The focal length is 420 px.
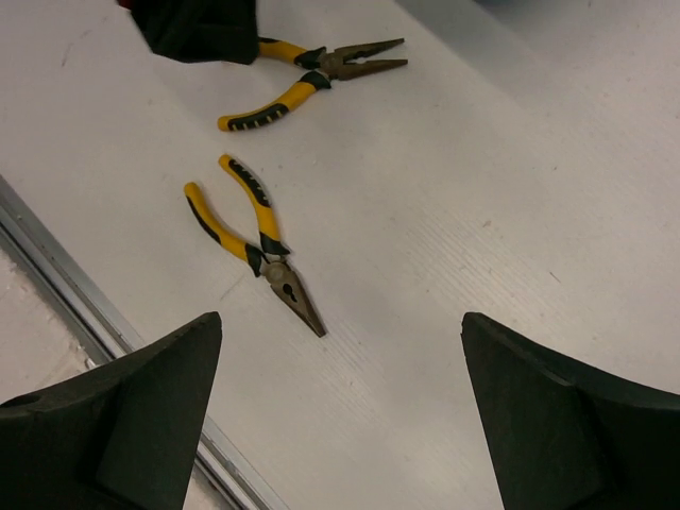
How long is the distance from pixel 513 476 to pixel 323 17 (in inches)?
13.88

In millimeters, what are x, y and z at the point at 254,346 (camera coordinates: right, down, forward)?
(-73, 71, 335)

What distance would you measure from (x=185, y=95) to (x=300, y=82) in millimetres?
104

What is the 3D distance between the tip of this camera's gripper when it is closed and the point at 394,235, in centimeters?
18.5

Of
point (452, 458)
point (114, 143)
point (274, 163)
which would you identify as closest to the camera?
point (452, 458)

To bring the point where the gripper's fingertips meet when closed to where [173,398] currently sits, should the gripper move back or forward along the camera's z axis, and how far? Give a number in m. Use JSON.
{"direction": "back", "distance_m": 0.041}

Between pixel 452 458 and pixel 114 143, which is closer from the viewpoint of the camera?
pixel 452 458

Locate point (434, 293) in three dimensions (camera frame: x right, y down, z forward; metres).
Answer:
(0.067, 0.027, 0.317)

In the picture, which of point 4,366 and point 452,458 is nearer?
point 452,458

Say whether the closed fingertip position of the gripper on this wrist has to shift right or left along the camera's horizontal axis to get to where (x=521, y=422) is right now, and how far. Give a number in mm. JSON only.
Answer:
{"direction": "right", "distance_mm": 44}

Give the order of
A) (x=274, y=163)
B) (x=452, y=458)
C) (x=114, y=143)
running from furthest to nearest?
(x=114, y=143), (x=274, y=163), (x=452, y=458)

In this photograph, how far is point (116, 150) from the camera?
36.2 centimetres

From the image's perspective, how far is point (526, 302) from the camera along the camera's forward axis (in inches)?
12.11

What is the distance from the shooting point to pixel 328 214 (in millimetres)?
332

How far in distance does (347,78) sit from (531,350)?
287mm

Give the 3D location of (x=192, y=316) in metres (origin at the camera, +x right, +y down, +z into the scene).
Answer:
(-0.126, 0.048, 0.344)

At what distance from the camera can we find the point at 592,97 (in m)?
0.309

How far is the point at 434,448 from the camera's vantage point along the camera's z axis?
0.311m

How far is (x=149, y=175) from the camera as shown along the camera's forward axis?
35.6cm

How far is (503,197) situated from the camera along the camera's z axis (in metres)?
0.314

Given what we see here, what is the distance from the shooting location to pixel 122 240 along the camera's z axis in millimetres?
357

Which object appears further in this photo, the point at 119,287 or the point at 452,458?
the point at 119,287

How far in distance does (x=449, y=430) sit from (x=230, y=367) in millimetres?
178

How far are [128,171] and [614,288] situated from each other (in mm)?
400

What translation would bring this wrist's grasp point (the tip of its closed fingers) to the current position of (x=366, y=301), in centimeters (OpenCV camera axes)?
(1.8, 1.0, 17.6)

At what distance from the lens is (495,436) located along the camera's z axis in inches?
4.60

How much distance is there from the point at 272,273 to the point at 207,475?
0.173 m
